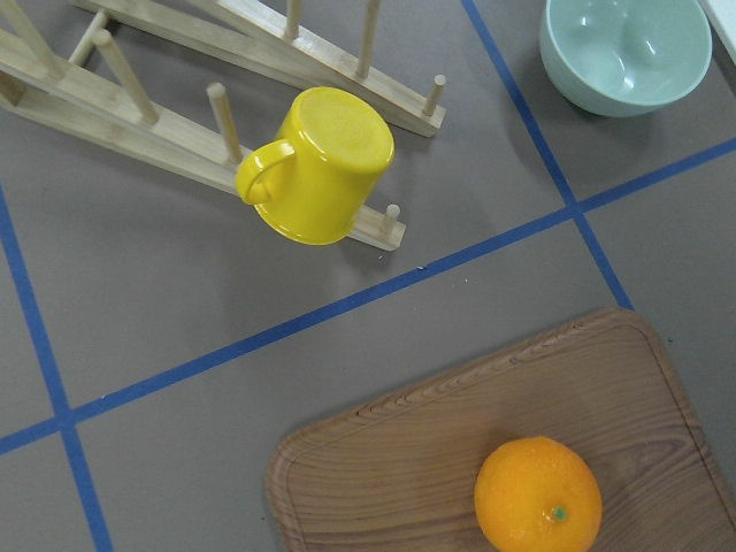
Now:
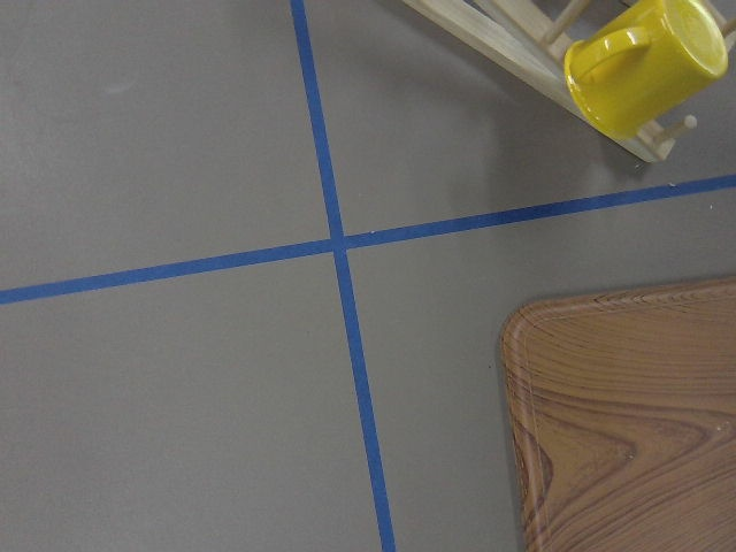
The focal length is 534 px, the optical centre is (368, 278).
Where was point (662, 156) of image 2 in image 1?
[396, 244]
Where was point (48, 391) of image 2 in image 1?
out of view
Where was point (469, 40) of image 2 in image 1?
[175, 172]
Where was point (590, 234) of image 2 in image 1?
[346, 340]
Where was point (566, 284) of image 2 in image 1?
[331, 400]
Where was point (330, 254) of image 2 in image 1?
[56, 435]
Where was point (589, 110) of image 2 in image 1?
[279, 225]
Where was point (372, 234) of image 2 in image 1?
[102, 397]
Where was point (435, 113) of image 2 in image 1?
[154, 251]
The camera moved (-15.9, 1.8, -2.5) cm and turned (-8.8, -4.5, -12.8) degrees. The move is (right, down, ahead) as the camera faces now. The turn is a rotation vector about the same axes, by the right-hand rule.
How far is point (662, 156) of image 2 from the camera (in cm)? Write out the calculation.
Match in image 1: (396, 244)
Lens distortion: small
Without the rotation = (396, 244) rotated by (8.8, 4.5, 12.8) degrees = (455, 172)
Disparity in x = 455 - 662 = -207 px
Pixels from centre = 455 - 368 = 87 px
Depth = (focal length * move right - pixels from centre * move ahead) / disparity = (534 * (-15.9) - 87 * (-2.5)) / (-207) = (-8490.6 - (-217.5)) / (-207) = -8273.1 / (-207) = 40.0 cm
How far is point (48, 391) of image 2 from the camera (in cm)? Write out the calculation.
Match in image 1: out of view, so can't triangulate
Depth by eye ≈ 38.0 cm
